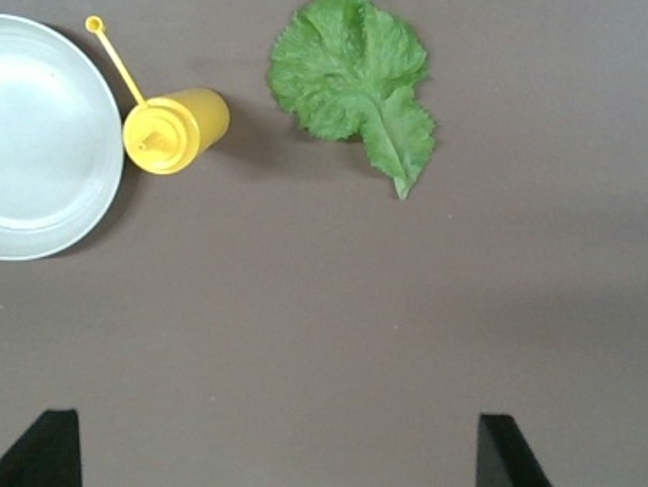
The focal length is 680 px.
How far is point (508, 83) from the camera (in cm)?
54.1
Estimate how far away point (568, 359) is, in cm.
58.0
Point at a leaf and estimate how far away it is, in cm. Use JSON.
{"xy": [346, 60], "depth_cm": 53.0}
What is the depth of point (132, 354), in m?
0.593
